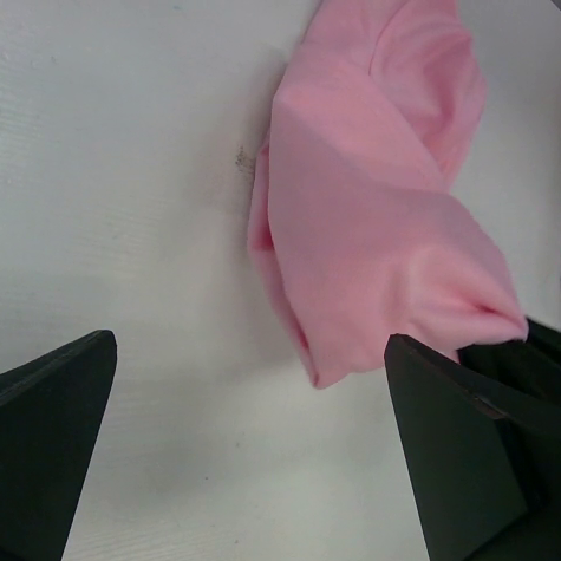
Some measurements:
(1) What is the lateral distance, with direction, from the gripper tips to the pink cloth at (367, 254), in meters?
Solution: Right: 0.048 m.
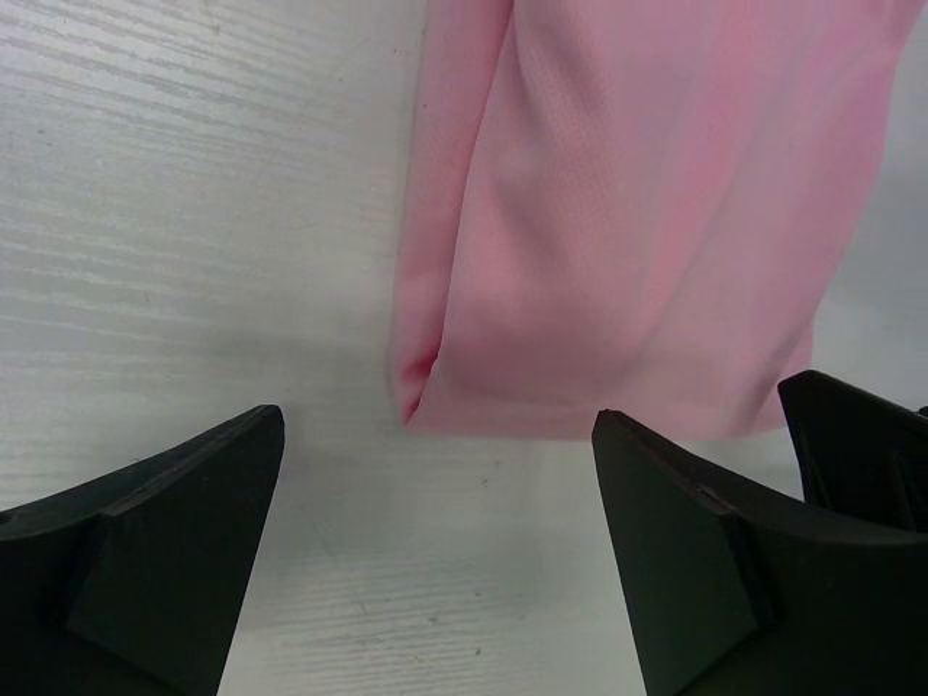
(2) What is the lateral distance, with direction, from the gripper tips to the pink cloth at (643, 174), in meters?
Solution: Right: 0.053 m.
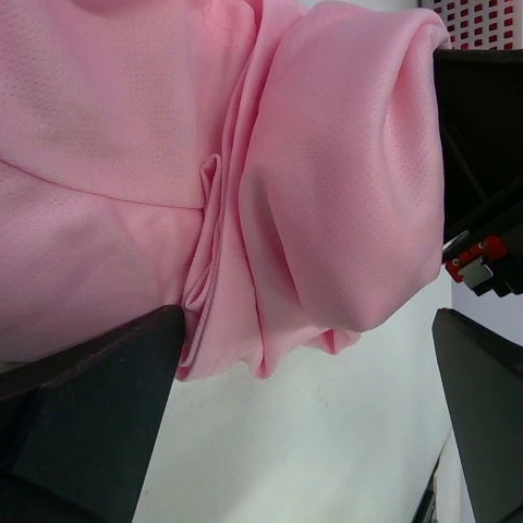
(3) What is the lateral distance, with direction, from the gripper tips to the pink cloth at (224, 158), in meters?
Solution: Left: 0.030 m.
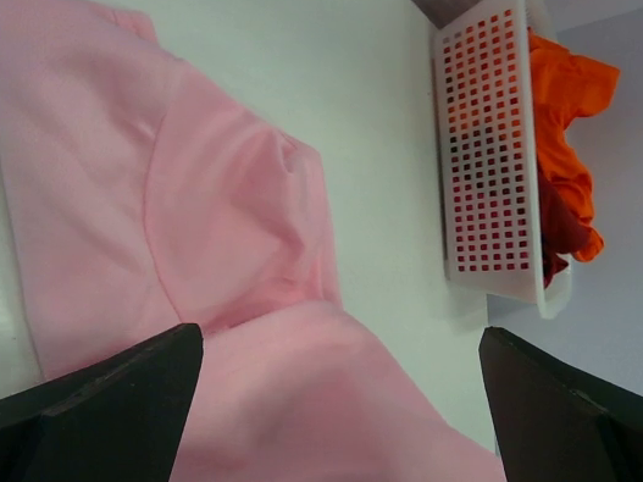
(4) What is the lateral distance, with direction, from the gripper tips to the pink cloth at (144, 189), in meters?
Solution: Left: 0.089 m.
